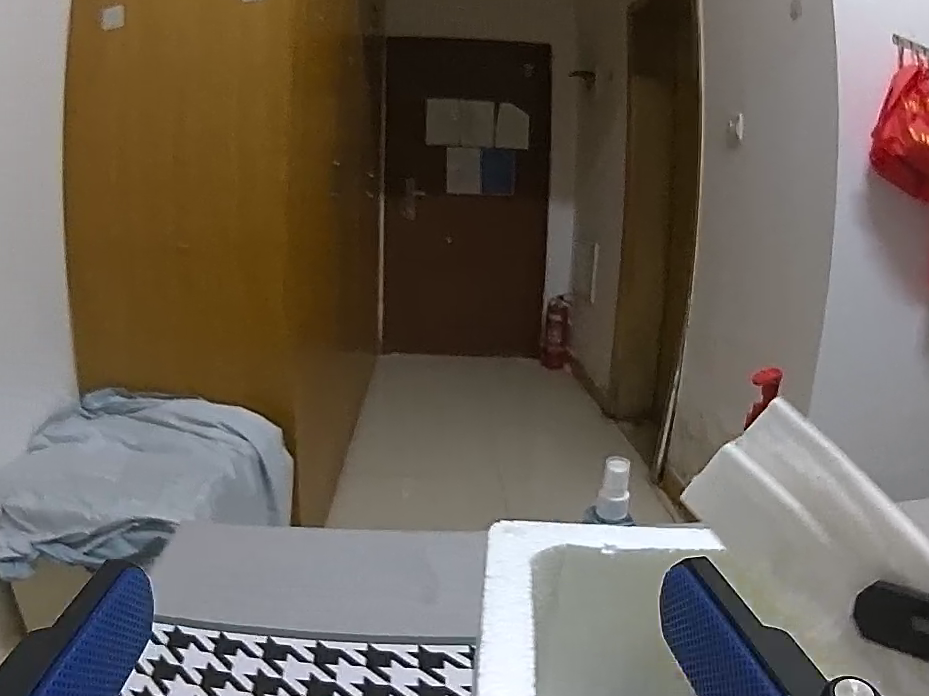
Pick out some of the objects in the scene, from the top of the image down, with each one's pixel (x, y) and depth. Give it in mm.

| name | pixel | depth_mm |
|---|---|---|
| brown door | [467, 146] | 3612 |
| red fire extinguisher | [555, 342] | 3729 |

